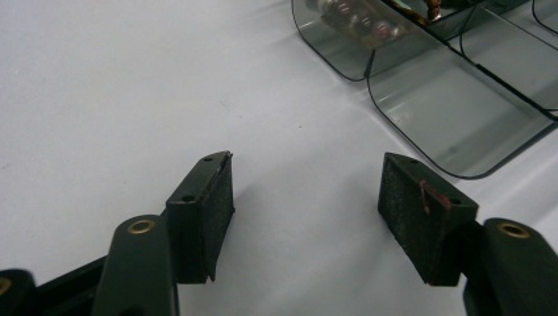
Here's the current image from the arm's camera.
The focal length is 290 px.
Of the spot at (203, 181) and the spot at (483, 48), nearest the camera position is the spot at (203, 181).
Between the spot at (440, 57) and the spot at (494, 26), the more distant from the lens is the spot at (494, 26).
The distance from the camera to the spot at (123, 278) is five centimetres.
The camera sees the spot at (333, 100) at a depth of thirteen centimetres.
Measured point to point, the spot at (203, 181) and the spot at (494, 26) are fourteen centimetres apart.
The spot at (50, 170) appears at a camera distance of twelve centimetres.
